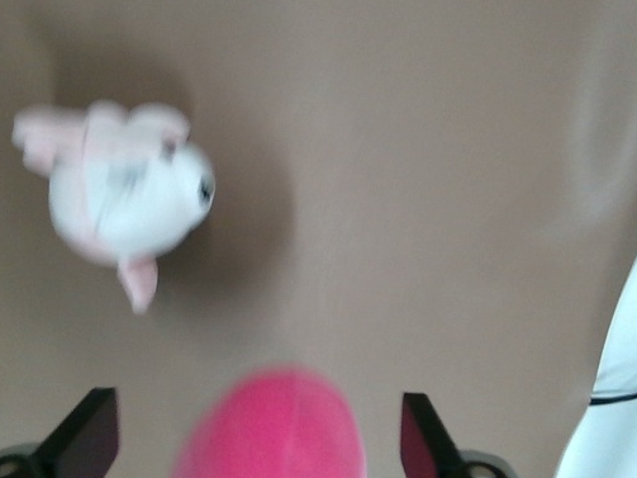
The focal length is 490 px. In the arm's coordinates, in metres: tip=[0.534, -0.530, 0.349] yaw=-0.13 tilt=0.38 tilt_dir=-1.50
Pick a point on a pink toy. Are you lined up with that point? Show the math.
Pink toy: at (271, 465)
Spot straight below the gripper: (250, 143)
Error right in the image ≈ 0.004 m
Error up in the image ≈ -0.159 m
Image right, in the arm's axes = (cos(yaw), sin(yaw)) = (cos(-0.13), sin(-0.13)) = (0.992, -0.130)
Image up, in the arm's axes = (-sin(yaw), cos(yaw)) = (0.130, 0.992)
Move = error right × image right + error up × image up = 0.004 × (0.992, -0.130) + (-0.159) × (0.130, 0.992) = (-0.017, -0.158) m
Target = tip + move = (0.534, -0.530) + (-0.017, -0.158) = (0.517, -0.688) m
Distance to move = √((-0.017)² + (-0.158)²) = 0.159 m
Lined up (within 0.02 m)? 0.159 ≥ 0.02, so no
